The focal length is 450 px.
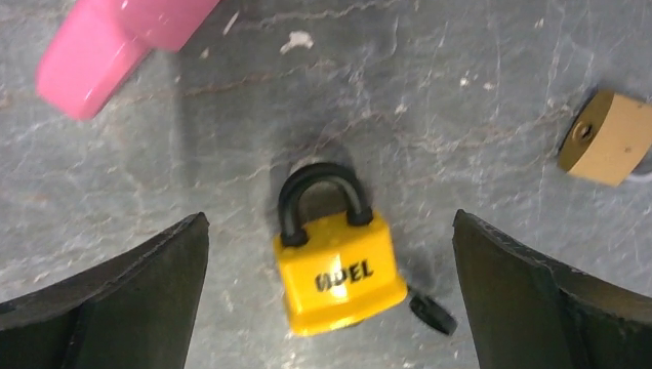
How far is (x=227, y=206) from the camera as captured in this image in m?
0.174

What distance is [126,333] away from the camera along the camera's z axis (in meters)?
0.091

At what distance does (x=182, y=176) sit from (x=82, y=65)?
2.22 inches

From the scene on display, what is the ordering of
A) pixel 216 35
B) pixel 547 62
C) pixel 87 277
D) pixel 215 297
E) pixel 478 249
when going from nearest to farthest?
pixel 87 277 < pixel 478 249 < pixel 216 35 < pixel 547 62 < pixel 215 297

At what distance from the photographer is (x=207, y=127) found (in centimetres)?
15.7

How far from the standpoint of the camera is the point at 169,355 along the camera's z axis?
11.4 cm

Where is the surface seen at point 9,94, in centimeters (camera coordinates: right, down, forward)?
(-10.0, -2.8, 14.1)

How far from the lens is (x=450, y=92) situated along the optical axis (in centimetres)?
16.7

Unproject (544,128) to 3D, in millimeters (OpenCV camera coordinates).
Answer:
(92, -23, 183)

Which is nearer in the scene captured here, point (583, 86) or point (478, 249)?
point (478, 249)

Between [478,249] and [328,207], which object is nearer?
[478,249]

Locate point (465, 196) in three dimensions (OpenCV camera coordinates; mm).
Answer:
(61, 5, 192)

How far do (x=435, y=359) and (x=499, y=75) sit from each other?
0.155 metres

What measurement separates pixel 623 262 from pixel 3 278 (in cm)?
28.8

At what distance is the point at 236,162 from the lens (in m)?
0.166

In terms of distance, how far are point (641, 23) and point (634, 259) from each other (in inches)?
5.08

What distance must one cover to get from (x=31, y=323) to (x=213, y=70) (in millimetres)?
101

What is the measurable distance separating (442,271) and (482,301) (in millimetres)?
93

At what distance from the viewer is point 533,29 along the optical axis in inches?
6.33

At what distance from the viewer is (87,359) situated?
77mm

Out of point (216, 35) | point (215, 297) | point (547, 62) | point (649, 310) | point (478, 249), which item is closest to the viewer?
point (649, 310)

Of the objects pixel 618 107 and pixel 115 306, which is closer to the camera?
pixel 115 306

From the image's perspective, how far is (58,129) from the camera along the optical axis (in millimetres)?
149
